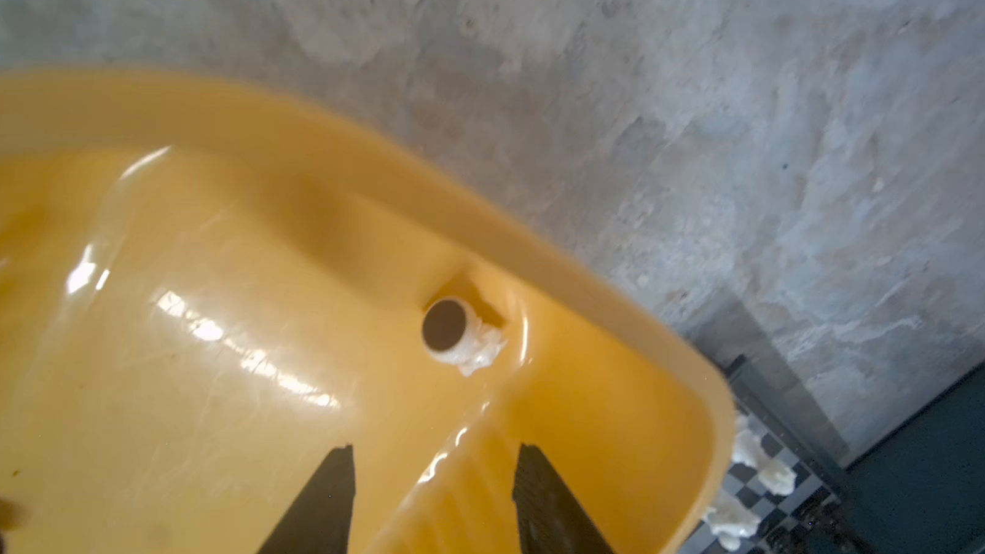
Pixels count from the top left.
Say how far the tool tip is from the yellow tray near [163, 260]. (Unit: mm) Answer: The gap is 79 mm.
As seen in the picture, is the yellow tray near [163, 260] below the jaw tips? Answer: No.
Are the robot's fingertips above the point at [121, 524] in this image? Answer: Yes.
